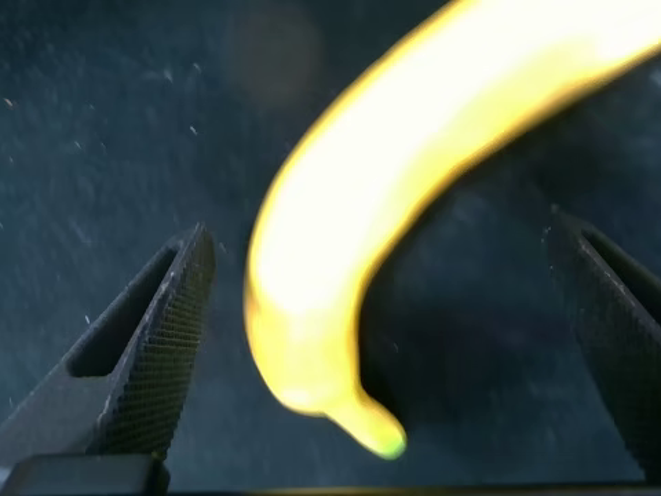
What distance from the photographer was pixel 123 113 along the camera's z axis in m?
0.135

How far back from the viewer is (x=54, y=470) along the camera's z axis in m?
0.059

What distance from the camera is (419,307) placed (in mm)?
151

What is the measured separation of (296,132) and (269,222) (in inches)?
1.47

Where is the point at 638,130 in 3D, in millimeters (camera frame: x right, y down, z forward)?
(92, -35, 129)

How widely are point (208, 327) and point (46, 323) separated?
0.191ft

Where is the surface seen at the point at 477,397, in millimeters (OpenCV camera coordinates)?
(54, 55, 162)

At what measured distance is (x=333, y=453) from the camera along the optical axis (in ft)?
0.569

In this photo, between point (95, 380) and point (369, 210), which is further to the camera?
point (369, 210)

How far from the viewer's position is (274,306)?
0.114m

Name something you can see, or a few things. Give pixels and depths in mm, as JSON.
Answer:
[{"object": "banana", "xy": [364, 236], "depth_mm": 106}]

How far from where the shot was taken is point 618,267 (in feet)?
0.316

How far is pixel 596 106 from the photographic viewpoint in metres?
0.128

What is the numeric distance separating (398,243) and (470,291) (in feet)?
0.098

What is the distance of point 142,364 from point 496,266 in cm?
11.1

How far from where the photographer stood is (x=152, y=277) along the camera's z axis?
0.097m

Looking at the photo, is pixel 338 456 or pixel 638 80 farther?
pixel 338 456

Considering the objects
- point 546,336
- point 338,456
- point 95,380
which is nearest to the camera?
point 95,380
